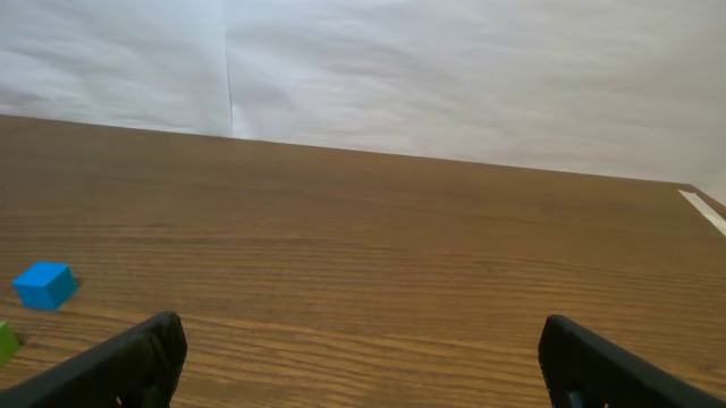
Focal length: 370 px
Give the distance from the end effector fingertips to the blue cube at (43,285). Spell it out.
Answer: Thirty-two centimetres.
